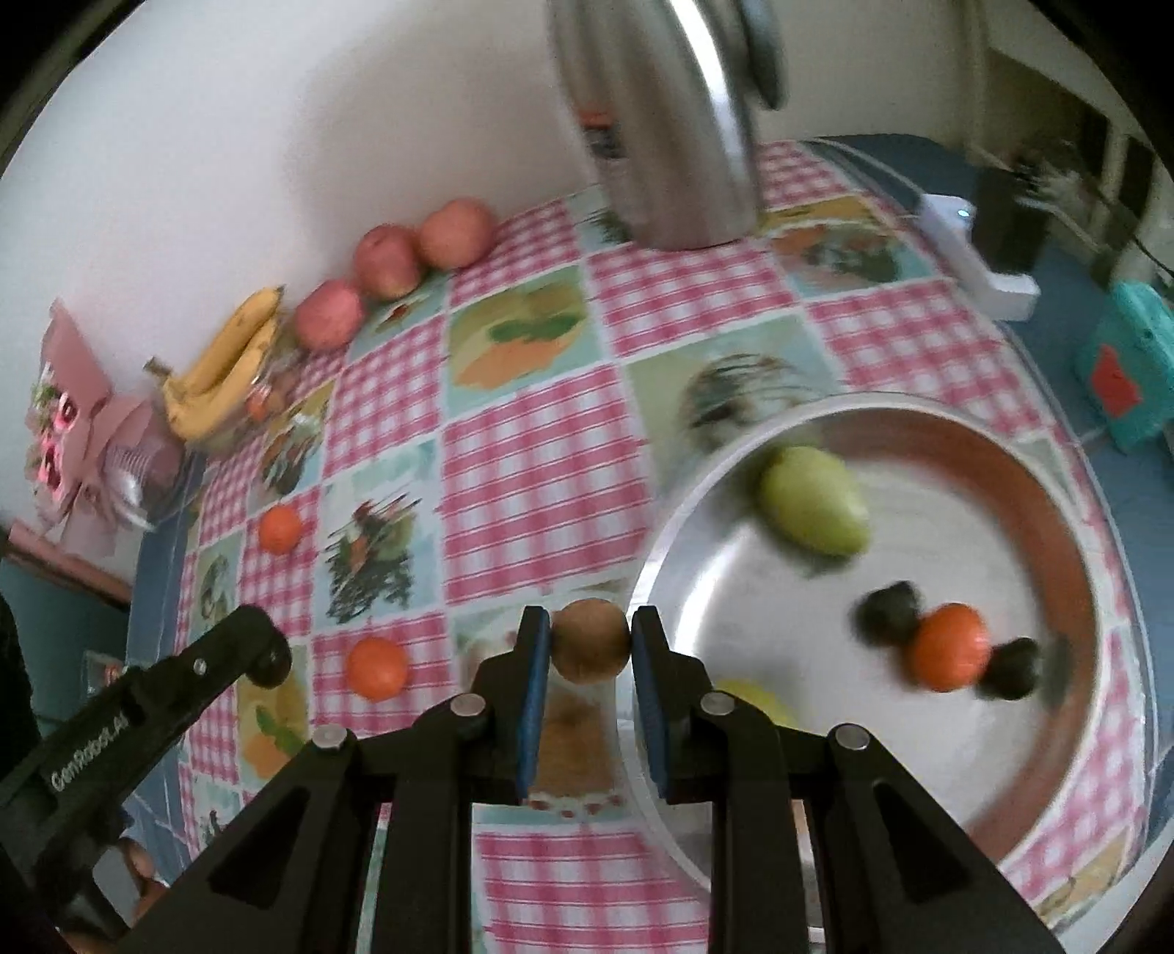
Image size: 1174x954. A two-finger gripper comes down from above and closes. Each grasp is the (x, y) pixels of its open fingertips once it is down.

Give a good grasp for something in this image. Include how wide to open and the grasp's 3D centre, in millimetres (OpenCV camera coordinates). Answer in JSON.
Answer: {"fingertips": [[269, 558], [310, 509]], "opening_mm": 58, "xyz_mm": [-226, 22, 290]}

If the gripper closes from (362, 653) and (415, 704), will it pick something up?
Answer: Yes

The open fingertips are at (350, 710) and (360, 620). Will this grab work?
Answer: No

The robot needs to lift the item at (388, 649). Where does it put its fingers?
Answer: [[387, 719], [393, 622]]

